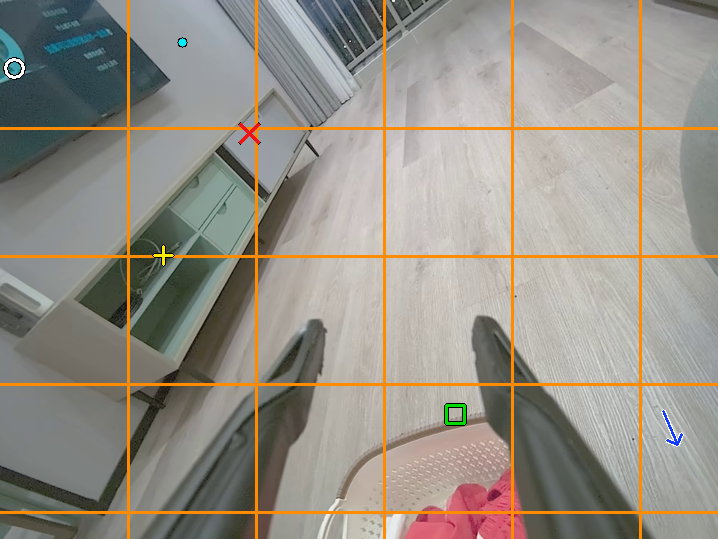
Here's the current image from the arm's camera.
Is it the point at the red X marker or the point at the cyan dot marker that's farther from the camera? I think the point at the cyan dot marker.
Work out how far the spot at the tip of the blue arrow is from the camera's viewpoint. Depth: 1.4 feet.
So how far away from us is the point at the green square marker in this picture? Around 2.2 feet.
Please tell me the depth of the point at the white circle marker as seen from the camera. That's 5.0 feet.
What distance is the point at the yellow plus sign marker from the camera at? Close to 5.2 feet.
